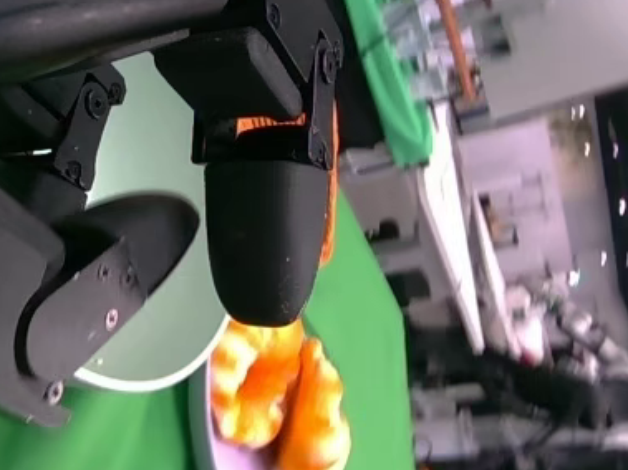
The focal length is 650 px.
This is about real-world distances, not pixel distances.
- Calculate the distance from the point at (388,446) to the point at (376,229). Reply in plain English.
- Straight-line distance, the point at (388,446) to the point at (376,229): 163.1 centimetres.
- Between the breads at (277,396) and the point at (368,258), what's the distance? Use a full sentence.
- The distance of the breads at (277,396) from the point at (368,258) is about 45.5 centimetres.
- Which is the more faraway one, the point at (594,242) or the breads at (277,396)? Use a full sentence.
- Looking at the point at (594,242) and the breads at (277,396), the one further back is the point at (594,242).
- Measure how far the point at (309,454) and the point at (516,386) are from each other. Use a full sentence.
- Measured point to point, the point at (309,454) and the point at (516,386) are 191.1 centimetres apart.
